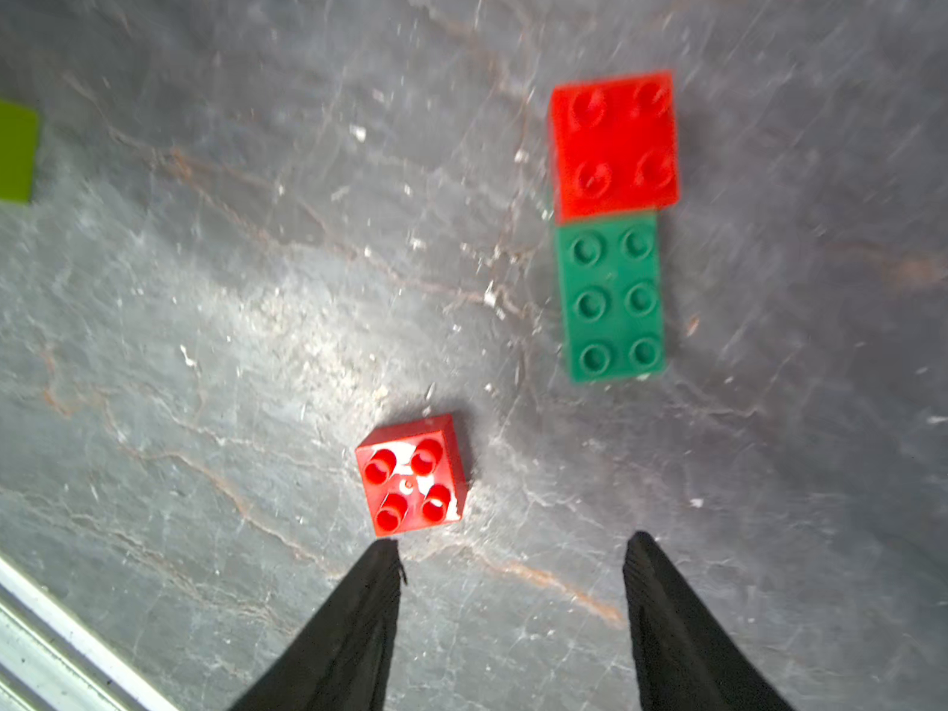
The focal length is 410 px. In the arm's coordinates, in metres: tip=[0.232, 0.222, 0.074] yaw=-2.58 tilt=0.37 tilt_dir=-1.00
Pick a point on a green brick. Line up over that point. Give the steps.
Green brick: pixel (607, 251)
Spot straight below the gripper: (510, 465)
Offset right in the image ≈ 0.029 m
Offset up in the image ≈ 0.075 m
Image right, in the arm's axes = (cos(yaw), sin(yaw)) = (cos(-2.58), sin(-2.58)) = (-0.846, -0.533)
Image up, in the arm's axes = (-sin(yaw), cos(yaw)) = (0.533, -0.846)
Move = offset right * image right + offset up * image up = 0.029 * (-0.846, -0.533) + 0.075 * (0.533, -0.846) = (0.015, -0.079) m
Target = tip + move = (0.232, 0.222) + (0.015, -0.079) = (0.247, 0.143) m
Distance to move = sqrt(0.015^2 + (-0.079)^2) = 0.080 m
Lined up already (within 0.02 m)? 0.080 >= 0.02, so no
